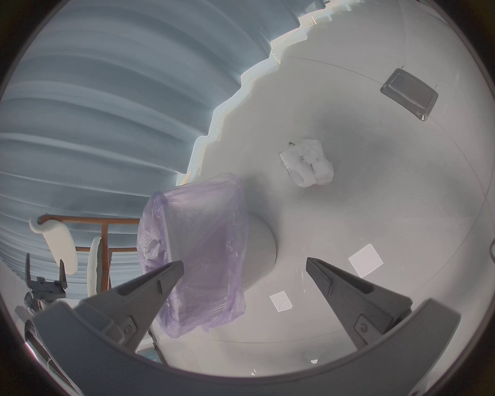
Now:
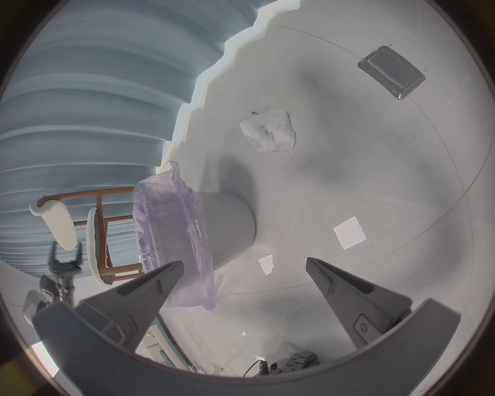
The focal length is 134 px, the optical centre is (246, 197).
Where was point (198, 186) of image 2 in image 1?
hidden
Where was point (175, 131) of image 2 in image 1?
[190, 164]
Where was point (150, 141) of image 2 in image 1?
[164, 173]
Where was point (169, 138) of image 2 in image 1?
[184, 171]
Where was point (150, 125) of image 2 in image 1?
[165, 156]
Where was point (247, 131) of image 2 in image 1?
[289, 164]
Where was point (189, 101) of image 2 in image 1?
[206, 133]
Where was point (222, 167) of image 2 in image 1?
[246, 203]
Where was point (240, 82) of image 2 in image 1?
[261, 114]
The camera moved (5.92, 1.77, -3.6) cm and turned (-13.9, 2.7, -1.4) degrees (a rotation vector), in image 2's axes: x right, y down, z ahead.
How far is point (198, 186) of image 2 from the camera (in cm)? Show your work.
Match in image 1: hidden, so can't triangulate
Depth ≈ 48.9 cm
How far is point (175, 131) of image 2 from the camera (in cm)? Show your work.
Match in image 1: (190, 164)
Lens distortion: too large to triangulate
Depth ≈ 59.6 cm
